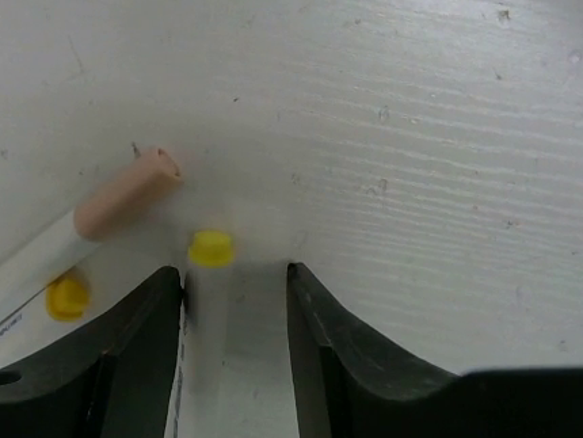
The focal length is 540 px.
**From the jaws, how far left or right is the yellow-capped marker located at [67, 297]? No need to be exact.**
Left 0.05 metres

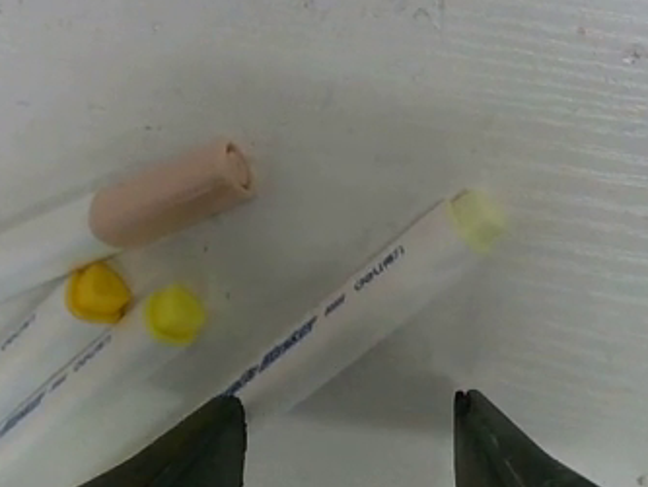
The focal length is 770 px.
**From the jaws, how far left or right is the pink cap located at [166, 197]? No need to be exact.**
Left 0.03 metres

